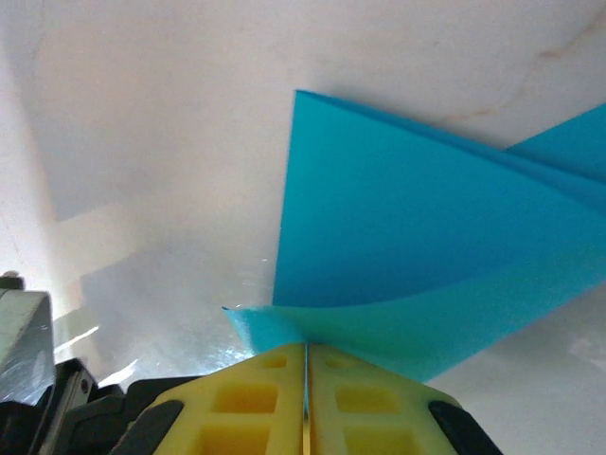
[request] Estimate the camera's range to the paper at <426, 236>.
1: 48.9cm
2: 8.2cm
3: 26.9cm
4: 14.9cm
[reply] 2
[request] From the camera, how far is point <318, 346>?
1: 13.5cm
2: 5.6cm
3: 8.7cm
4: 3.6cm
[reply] 3
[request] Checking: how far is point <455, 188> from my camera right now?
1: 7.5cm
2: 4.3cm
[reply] 1
